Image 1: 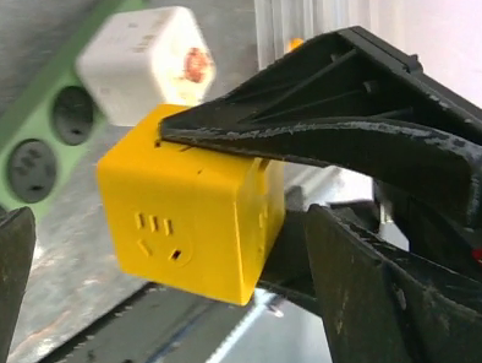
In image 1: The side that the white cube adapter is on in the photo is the left.
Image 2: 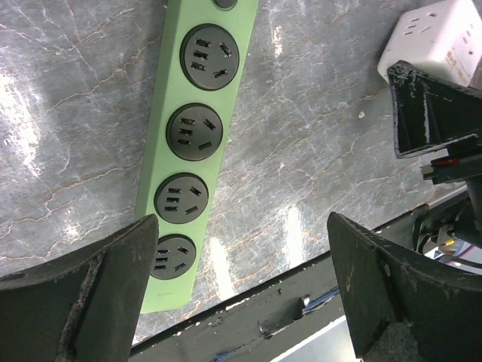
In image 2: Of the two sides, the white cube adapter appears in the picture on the right.
